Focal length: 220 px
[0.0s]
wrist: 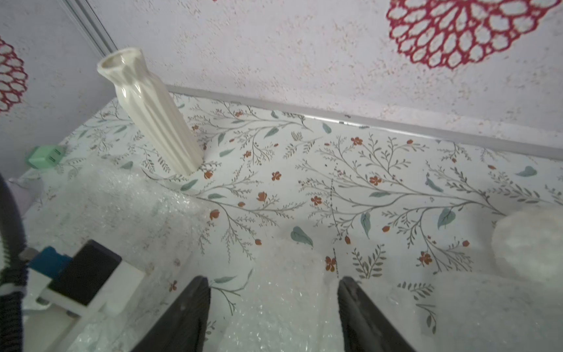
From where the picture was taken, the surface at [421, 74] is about 0.352 m away.
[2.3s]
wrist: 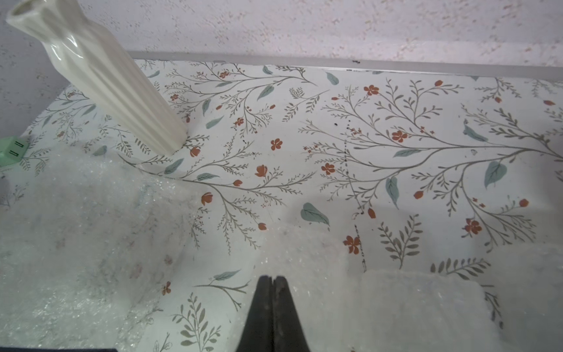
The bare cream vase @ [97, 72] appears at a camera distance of 0.197 m.
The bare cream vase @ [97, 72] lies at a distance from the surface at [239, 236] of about 0.206 m.
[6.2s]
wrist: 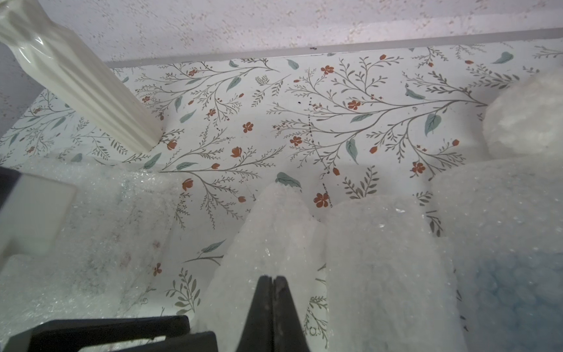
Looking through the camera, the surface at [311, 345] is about 0.194 m away.
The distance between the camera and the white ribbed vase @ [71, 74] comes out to 0.210 m.
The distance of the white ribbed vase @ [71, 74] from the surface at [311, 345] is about 0.333 m.
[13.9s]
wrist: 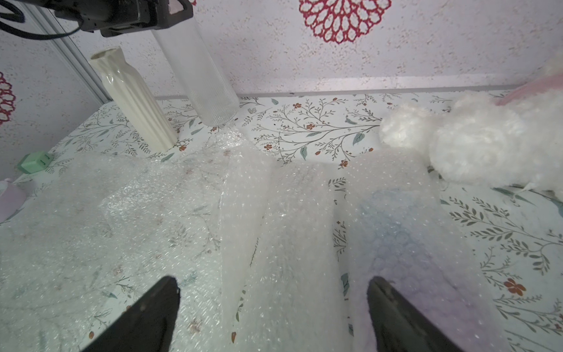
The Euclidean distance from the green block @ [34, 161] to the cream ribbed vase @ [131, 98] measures 0.323 m.
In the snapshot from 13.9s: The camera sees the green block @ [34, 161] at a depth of 0.465 m.
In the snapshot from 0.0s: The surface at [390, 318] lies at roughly 0.182 m from the camera.
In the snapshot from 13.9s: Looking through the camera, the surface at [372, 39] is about 0.441 m away.
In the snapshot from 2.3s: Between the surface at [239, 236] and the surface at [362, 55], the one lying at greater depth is the surface at [362, 55].
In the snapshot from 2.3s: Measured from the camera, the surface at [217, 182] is 0.279 m away.
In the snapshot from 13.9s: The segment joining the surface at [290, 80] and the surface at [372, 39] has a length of 0.191 m.
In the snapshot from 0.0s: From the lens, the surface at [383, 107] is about 0.413 m away.
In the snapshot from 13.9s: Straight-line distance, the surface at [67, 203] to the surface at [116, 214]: 0.130 m.
